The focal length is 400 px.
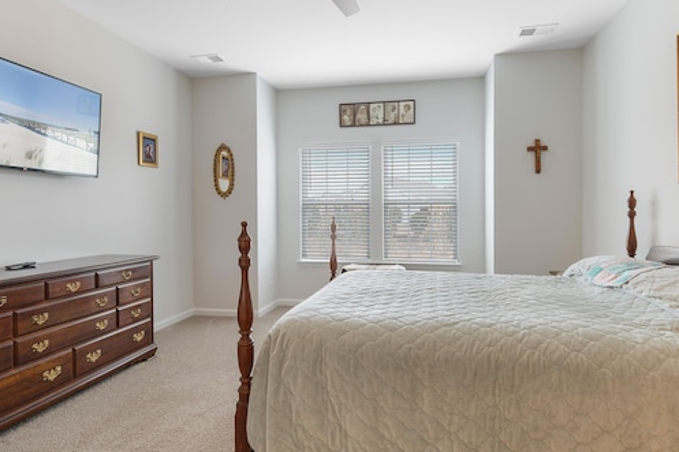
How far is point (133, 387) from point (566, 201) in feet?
13.6

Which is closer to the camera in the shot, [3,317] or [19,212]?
[3,317]

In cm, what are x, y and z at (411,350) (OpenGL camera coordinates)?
(27, -47, -149)

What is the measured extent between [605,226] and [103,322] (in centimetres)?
415

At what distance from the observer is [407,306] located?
1.84 meters

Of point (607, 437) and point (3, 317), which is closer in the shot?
point (607, 437)

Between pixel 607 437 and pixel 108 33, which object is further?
pixel 108 33

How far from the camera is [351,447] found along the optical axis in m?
1.52

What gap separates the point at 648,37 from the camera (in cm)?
274

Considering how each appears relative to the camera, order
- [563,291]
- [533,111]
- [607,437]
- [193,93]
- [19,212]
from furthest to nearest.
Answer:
[193,93] > [533,111] > [19,212] > [563,291] > [607,437]

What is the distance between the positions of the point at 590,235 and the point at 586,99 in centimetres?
133

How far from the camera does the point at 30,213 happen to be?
2891mm

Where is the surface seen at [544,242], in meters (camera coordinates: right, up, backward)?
(2.10, -0.17, -4.00)

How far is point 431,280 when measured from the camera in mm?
2576

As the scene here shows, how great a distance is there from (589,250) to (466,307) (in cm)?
268

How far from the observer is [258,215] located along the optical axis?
468 centimetres

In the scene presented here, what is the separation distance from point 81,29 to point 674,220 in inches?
181

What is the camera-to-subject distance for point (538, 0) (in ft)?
9.80

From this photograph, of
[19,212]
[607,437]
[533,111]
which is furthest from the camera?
[533,111]

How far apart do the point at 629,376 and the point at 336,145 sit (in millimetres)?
4200

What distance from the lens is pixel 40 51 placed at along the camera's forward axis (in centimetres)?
298

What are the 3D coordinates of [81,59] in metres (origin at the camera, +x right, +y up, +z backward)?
(-2.09, 1.35, -3.32)

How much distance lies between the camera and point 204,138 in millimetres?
4810
